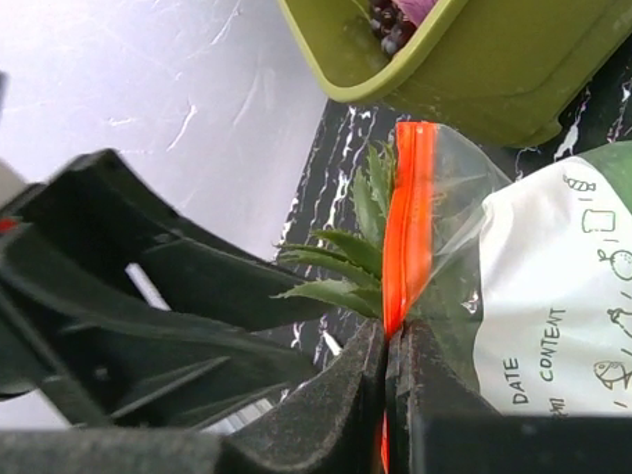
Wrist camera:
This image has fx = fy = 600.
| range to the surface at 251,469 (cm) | 4.2 |
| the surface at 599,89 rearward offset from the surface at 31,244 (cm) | 19.6 |
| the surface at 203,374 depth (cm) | 24.4 |
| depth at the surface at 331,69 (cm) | 44.1 |
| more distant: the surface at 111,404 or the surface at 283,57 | surface at 283,57 |
